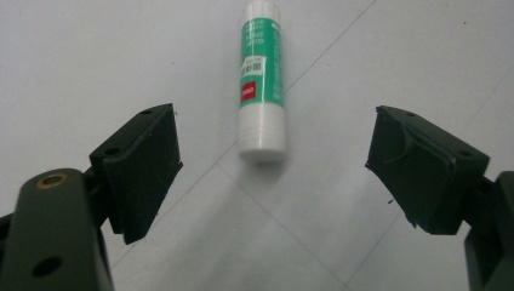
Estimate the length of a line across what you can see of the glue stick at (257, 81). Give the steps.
Physical size ≈ 2.2 cm
Endpoints: (240, 82), (282, 80)
Size in pixels = √((282 − 240)² + (82 − 80)²) = 42 px
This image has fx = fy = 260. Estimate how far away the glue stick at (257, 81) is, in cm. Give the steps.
Distance = focal length × physical size / size in pixels = 260 × 2.2 / 42 = 13.6 cm
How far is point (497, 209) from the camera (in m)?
0.06
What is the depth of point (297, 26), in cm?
17.8
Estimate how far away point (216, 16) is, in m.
0.19
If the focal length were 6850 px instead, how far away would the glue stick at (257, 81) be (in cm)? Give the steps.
Distance = focal length × physical size / size in pixels = 6850 × 2.2 / 42 = 358.8 cm
